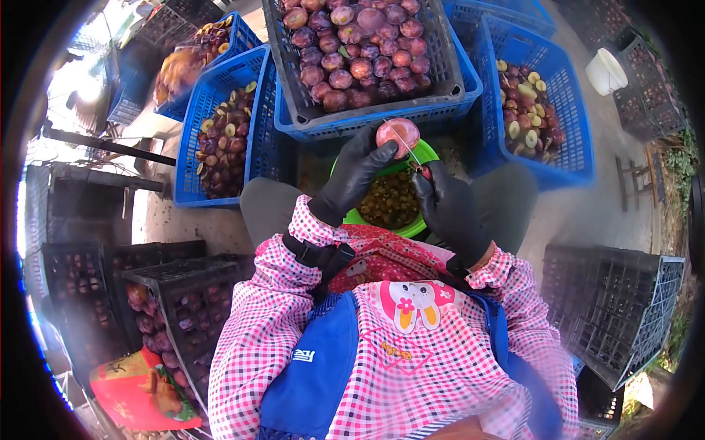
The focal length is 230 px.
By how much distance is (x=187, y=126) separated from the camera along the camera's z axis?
1.899 ft

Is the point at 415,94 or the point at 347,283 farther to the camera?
the point at 415,94

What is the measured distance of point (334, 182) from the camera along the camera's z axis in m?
0.299

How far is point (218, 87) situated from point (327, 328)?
0.975m

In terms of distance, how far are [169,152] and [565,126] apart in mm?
1929

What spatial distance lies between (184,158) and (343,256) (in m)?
0.721

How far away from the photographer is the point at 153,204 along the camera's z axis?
0.955m

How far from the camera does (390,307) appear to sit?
283 millimetres

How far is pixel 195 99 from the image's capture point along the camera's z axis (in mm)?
576

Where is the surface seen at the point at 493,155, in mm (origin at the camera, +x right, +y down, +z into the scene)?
(329, -178, 481)

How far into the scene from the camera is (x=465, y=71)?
429mm

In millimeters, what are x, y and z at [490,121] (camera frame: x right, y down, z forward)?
(340, -279, 484)

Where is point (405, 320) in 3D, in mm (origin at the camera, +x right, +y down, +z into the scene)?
(55, 121, 266)

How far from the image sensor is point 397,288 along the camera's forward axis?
0.292m

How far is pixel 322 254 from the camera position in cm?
34.7

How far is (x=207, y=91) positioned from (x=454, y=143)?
981 millimetres

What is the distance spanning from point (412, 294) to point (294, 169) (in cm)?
65.5

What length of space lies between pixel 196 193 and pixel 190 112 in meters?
0.318

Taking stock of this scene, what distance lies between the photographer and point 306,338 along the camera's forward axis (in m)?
0.234
